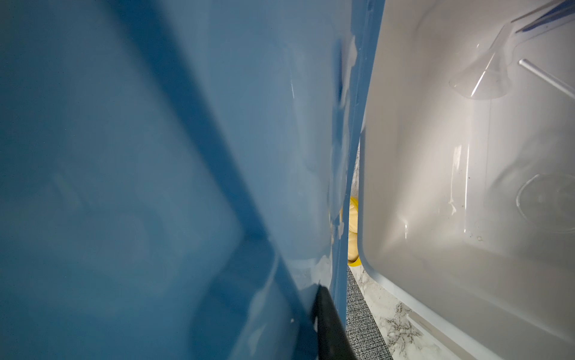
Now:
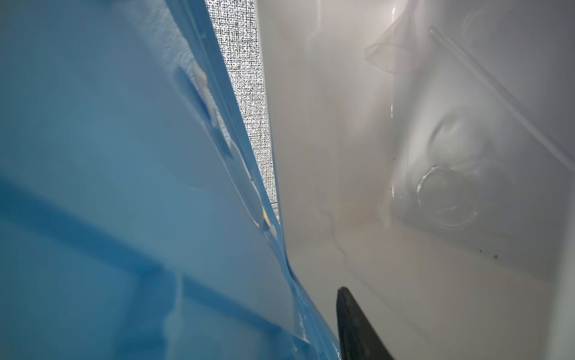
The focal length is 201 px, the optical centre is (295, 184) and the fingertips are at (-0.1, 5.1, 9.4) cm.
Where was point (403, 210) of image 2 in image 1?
[479, 226]
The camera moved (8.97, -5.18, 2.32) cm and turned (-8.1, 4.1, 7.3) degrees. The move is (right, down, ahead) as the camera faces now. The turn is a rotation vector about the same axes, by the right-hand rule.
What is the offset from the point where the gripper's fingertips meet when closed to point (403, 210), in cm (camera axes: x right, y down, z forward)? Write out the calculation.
Same point in image 1: (479, 226)
Lens distortion: small
Corrected for the turn = (479, 226) rotated by (8.1, -4.1, -7.3) degrees = (454, 174)
Parallax in x = 454 - 403 = 51 px
Pixels from centre = 454 - 295 = 159 px
Depth = (focal length × move right - pixels from centre × move ahead) / parallax = (201 × 8.97 - 159 × 2.32) / 51 = (1802.97 - 368.88) / 51 = 1434.09 / 51 = 28.1 cm
Right of the camera ≈ 15.1 cm
Down from the camera ≈ 3.3 cm
From the fingertips = (right, down, depth) - fingertips = (15.1, 3.3, 28.1) - (-0.1, 5.1, 9.4) = (15.2, -1.8, 18.7) cm
Between the fingers? no
